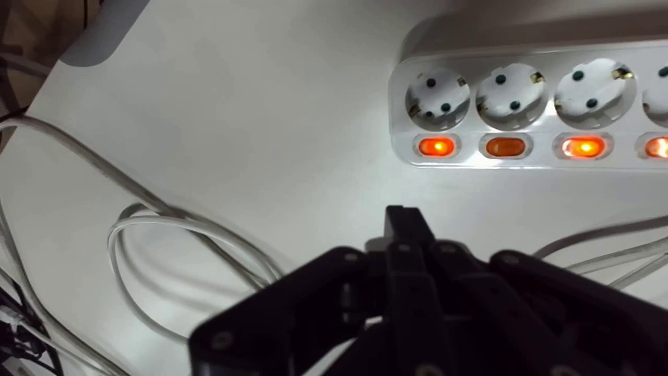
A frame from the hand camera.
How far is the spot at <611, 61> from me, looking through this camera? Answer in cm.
21.3 cm.
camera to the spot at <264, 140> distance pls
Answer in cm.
32.5 cm.
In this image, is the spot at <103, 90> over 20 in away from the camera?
No.
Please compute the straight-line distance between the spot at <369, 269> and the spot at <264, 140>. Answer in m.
0.224 m.
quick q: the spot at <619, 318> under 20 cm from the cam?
Yes.
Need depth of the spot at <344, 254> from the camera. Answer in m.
0.120 m.
